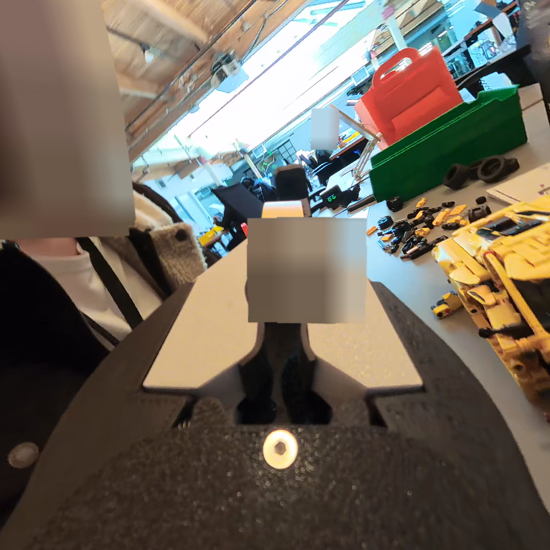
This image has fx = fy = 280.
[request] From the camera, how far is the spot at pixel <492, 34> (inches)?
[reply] Estimated at 122.4 inches.
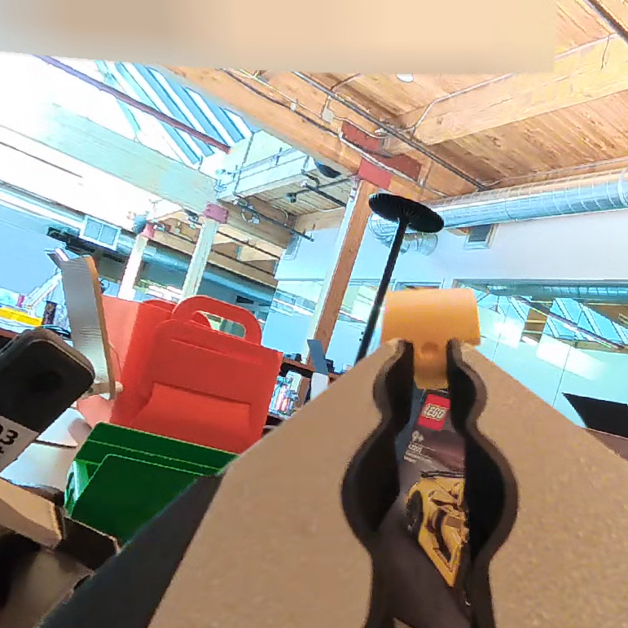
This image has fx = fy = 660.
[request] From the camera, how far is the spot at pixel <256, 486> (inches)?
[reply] Estimated at 3.7 inches.
